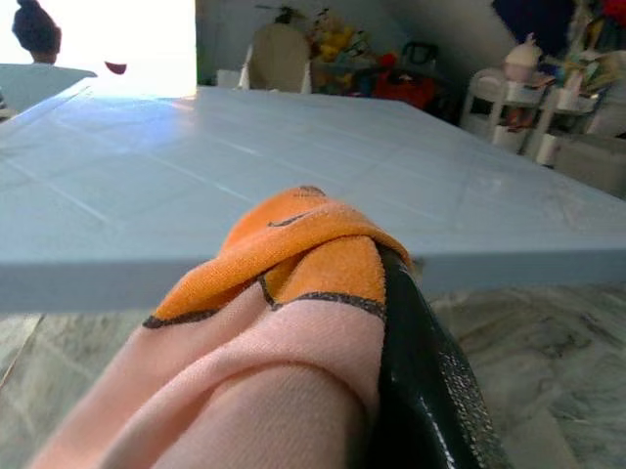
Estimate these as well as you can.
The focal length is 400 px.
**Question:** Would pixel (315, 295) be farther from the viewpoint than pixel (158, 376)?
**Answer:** nope

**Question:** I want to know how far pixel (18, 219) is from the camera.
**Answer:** approximately 25.2 centimeters

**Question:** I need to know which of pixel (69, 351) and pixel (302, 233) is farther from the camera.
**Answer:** pixel (69, 351)

